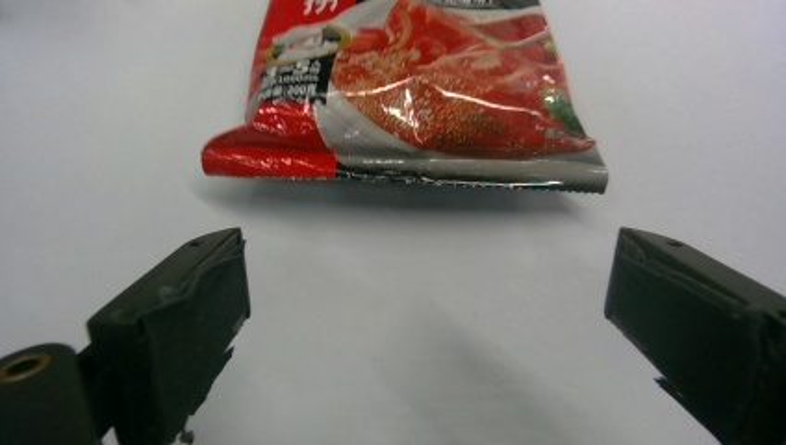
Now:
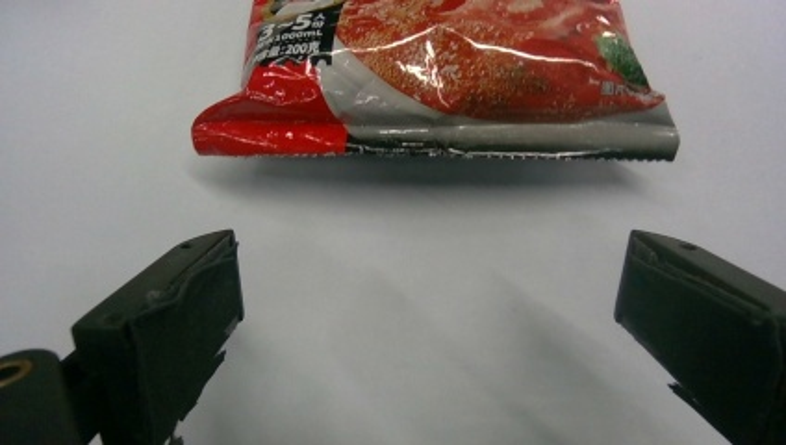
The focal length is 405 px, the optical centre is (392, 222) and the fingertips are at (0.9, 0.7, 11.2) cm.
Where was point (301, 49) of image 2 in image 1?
[300, 90]
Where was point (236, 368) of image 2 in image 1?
[232, 367]
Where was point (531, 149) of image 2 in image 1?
[489, 179]
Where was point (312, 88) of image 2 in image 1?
[309, 123]
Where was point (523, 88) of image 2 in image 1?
[483, 130]
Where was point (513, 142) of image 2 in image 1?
[475, 173]
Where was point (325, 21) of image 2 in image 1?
[320, 68]
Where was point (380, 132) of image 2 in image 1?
[365, 161]
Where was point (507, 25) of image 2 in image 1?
[471, 79]
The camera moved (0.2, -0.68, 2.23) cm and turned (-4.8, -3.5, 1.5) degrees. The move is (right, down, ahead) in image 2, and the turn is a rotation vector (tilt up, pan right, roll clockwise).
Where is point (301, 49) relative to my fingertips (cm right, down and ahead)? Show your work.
In image 1: (300, 90)
Lens distortion: small
With the camera's turn undone = (300, 90) rotated by (4.8, 3.5, -1.5) degrees = (319, 55)
Shift in x = 319 - 301 = 18 px
Pixels from centre = 319 - 392 = -73 px
Depth = (focal length * move right - pixels from centre * move ahead) / shift = (405 * 0.2 - (-73) * 2.23) / 18 = (81 - (-162.79)) / 18 = 243.79 / 18 = 13.5 cm
Right of the camera = (x - centre x) * depth / focal length = (301 - 392) * 13.5 / 405 = -3.0 cm
Down from the camera = (y - centre y) * depth / focal length = (49 - 222) * 13.5 / 405 = -5.8 cm
From the fingertips = (right, down, depth) - fingertips = (-3.0, -5.8, 13.5) - (0.9, 0.7, 11.2) = (-3.9, -6.5, 2.3) cm
Between the fingers? no
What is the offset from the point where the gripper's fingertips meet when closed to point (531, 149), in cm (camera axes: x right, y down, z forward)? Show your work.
In image 1: (489, 179)
Lens distortion: small
With the camera's turn undone = (489, 179) rotated by (4.8, 3.5, -1.5) degrees = (515, 140)
Shift in x = 515 - 531 = -16 px
Pixels from centre = 515 - 392 = 123 px
Depth = (focal length * move right - pixels from centre * move ahead) / shift = (405 * 0.2 - 123 * 2.23) / (-16) = (81 - 274.29) / (-16) = -193.29 / (-16) = 12.1 cm
Right of the camera = (x - centre x) * depth / focal length = (531 - 392) * 12.1 / 405 = 4.2 cm
Down from the camera = (y - centre y) * depth / focal length = (149 - 222) * 12.1 / 405 = -2.2 cm
From the fingertips = (right, down, depth) - fingertips = (4.2, -2.2, 12.1) - (0.9, 0.7, 11.2) = (3.3, -2.9, 0.9) cm
Between the fingers? no
